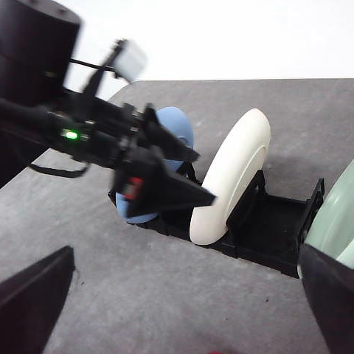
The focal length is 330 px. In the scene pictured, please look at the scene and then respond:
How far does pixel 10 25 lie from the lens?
0.253m

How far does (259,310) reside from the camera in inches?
16.19

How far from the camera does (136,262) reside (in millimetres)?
540

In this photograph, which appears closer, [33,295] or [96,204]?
[33,295]

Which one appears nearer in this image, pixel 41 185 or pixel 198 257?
pixel 198 257

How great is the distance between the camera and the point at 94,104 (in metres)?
0.313

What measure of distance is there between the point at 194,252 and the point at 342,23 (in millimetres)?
523

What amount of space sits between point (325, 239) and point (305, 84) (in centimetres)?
44.5

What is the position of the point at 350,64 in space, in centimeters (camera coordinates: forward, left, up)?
(68.2, -35.9, 23.3)

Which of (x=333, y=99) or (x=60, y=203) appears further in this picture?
(x=60, y=203)

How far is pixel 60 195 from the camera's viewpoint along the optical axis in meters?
0.769

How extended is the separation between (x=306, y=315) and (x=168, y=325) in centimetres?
17.2

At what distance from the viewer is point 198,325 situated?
0.425 meters

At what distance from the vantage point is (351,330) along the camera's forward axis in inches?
3.53

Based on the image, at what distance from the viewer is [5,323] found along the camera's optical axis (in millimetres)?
83

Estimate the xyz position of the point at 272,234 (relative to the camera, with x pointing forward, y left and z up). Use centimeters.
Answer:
(47.6, -13.7, -8.2)

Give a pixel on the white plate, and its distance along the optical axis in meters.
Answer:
(236, 173), 0.368 meters

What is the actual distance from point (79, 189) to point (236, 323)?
478 mm
